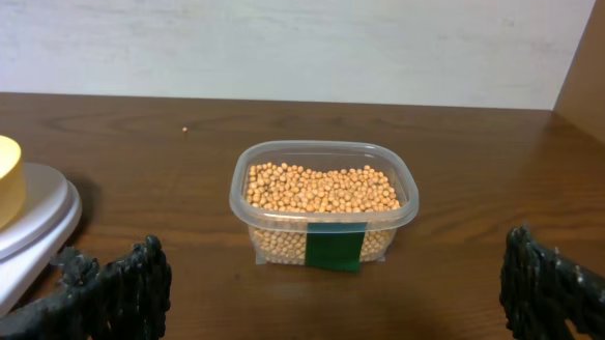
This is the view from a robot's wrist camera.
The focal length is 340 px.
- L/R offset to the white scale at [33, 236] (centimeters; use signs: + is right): -23.5
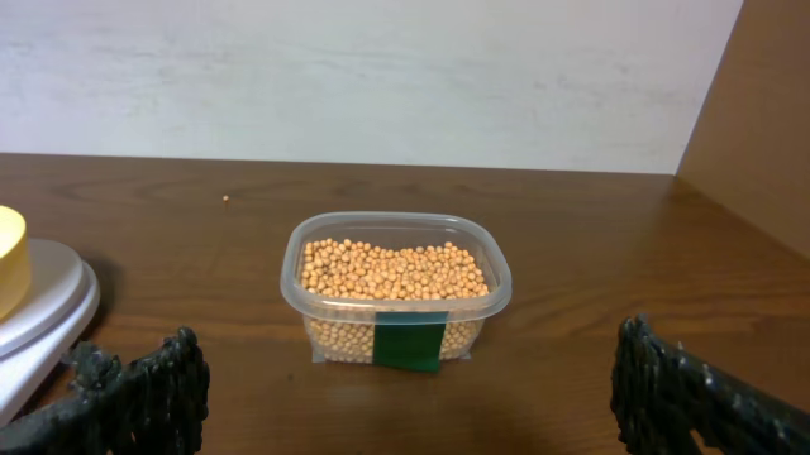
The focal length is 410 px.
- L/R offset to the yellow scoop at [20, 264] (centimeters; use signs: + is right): -24.8
